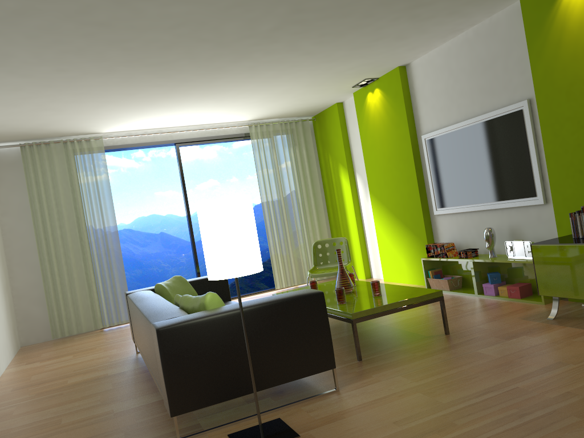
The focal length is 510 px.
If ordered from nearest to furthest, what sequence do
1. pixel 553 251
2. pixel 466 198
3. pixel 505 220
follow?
pixel 553 251, pixel 505 220, pixel 466 198

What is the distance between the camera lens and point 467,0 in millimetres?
4212

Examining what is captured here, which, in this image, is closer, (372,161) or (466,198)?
(466,198)

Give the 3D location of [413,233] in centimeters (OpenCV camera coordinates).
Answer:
(149, 18, 618)

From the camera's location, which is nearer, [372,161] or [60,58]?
[60,58]

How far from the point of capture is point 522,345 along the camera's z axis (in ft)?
11.0

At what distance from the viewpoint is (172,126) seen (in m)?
7.23

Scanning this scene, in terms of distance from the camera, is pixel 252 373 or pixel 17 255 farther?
pixel 17 255

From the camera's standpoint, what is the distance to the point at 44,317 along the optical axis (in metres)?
6.64

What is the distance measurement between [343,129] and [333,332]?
3.74 meters

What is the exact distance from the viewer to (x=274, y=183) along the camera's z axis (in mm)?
7804

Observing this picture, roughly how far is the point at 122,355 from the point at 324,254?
8.27 ft

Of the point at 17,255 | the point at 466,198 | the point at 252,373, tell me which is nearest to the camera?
the point at 252,373

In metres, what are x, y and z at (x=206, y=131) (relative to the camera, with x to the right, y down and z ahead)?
(-1.28, -1.32, 7.60)

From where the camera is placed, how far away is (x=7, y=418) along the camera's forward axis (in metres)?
3.62

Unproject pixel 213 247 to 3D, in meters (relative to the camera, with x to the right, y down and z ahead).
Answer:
(-0.39, 0.14, 2.49)

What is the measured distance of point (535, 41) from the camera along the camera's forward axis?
4.21m

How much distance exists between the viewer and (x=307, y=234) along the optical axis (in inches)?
313

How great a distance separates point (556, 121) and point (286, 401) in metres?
3.11

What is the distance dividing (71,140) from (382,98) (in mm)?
4127

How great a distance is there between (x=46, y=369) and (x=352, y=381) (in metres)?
3.34

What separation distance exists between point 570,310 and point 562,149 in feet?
4.27

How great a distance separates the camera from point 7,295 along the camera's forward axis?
618cm
